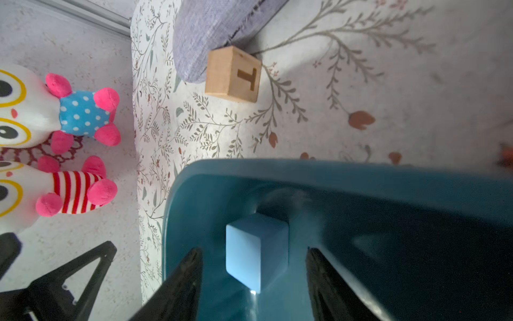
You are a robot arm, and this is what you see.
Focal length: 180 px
How wide is the tan cube at (234, 69) where the fingers would close on it? Use mm. Roughly is fine.
Answer:
I'd estimate 40 mm.
What's the depth of the tan cube at (234, 69) in this frame? Use mm. Roughly is fine.
Answer:
About 122 mm from the camera.
